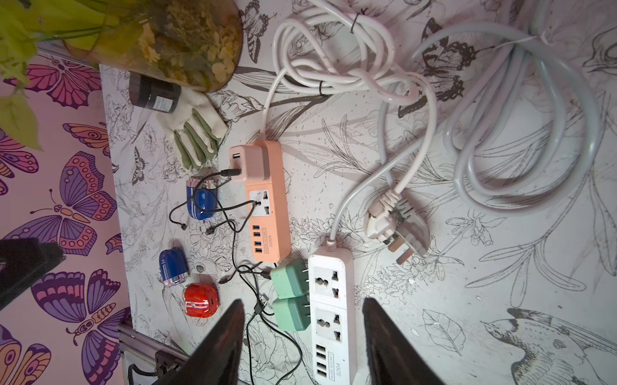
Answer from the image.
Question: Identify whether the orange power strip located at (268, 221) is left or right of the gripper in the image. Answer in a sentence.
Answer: From the hand's current position, the orange power strip located at (268, 221) is to the left.

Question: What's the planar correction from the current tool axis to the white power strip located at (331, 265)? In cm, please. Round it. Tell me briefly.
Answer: You'd move 3 cm right and 10 cm down.

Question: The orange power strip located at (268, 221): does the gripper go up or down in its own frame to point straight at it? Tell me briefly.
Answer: Go down.

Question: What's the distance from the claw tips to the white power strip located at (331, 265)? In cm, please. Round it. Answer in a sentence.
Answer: The distance separating the white power strip located at (331, 265) from the fingertips is 17 cm.

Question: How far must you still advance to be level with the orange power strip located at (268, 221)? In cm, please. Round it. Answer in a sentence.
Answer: The approach-axis offset between the TCP and the orange power strip located at (268, 221) is 19 cm.

